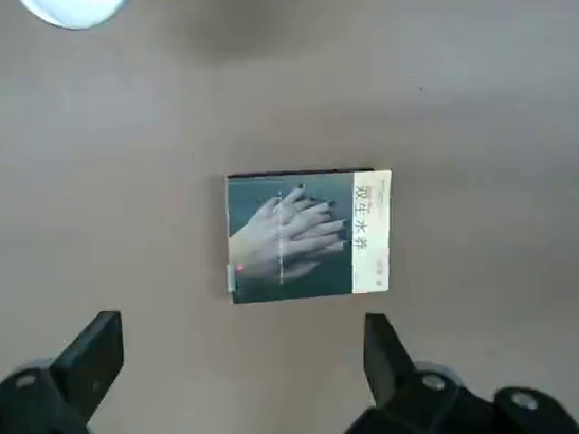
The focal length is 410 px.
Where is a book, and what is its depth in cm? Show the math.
Position in the image: (309, 232)
Endpoints: (228, 238), (389, 232)
Size in the image = √((389 - 228)² + (238 - 232)²) = 161 px
Real size ≈ 21.0 cm
Depth = focal length × real size / size in the image = 410 × 21.0 / 161 = 53.5 cm
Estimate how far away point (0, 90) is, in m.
0.493
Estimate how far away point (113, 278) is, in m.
0.543
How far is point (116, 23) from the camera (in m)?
0.487
